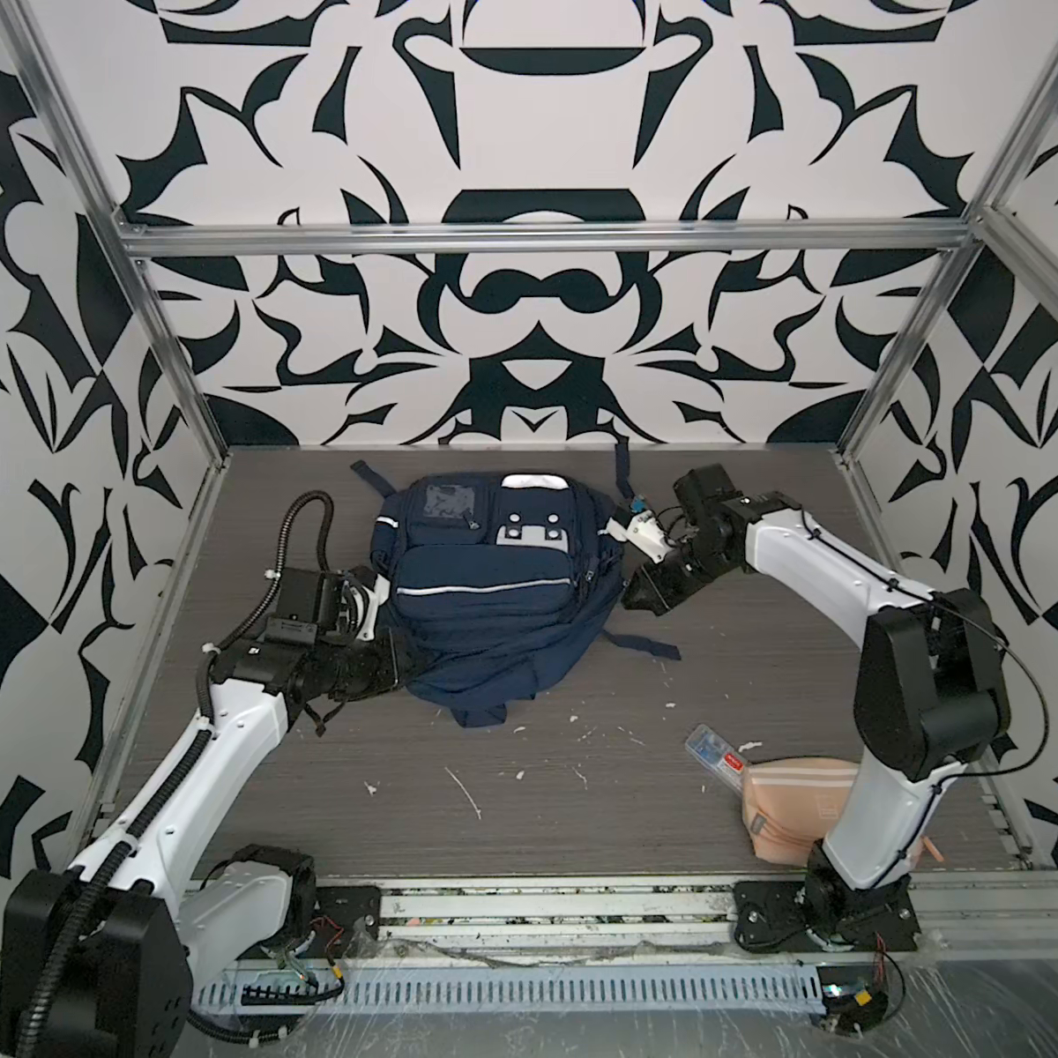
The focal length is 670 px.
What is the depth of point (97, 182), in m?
0.890
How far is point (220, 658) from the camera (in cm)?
58.4
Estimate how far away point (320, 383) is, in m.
1.206
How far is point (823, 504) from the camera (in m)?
1.193
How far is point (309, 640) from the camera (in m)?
0.640
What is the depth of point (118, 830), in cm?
44.2
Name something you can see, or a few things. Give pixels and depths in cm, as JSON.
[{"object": "clear plastic eraser case", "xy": [698, 745], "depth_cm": 87.5}, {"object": "green circuit board", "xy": [854, 998], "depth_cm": 71.6}, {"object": "aluminium cage frame", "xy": [973, 234], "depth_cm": 93.5}]
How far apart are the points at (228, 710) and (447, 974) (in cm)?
42.1
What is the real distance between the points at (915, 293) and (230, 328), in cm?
109.2
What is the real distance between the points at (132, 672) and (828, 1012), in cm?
99.9
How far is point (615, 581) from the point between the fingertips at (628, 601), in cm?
4.2
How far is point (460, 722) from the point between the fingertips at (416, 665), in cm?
9.0
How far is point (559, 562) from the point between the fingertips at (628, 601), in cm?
11.1
